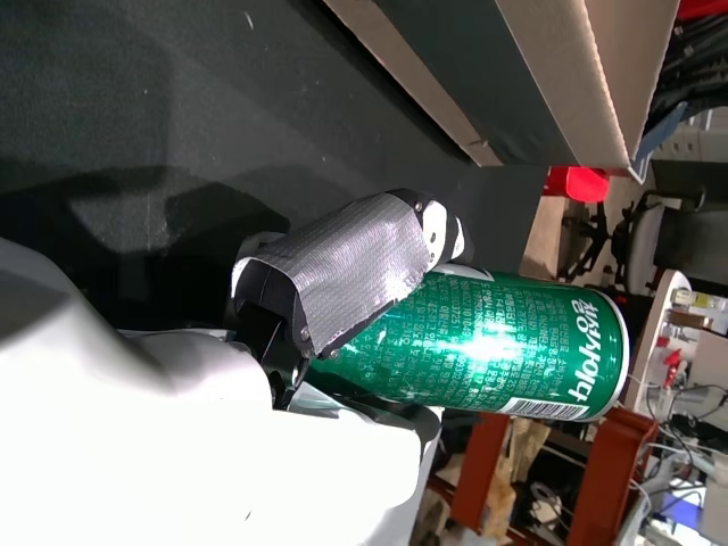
distant one of the spot at column 362, row 160, the spot at column 470, row 379 = spot at column 362, row 160
the spot at column 423, row 134/the spot at column 710, row 280 closer to camera = spot at column 423, row 134
the spot at column 96, row 299 z distance from camera (cm) = 14.1
the spot at column 708, row 519 camera depth (cm) = 114.3
the spot at column 609, row 166 depth from viewpoint (cm) = 24.8
spatial distance the spot at column 710, row 280 to the spot at column 423, row 134 (cm) = 270.0
range the spot at column 470, row 379 to the spot at column 708, row 519 (cm) = 144.6
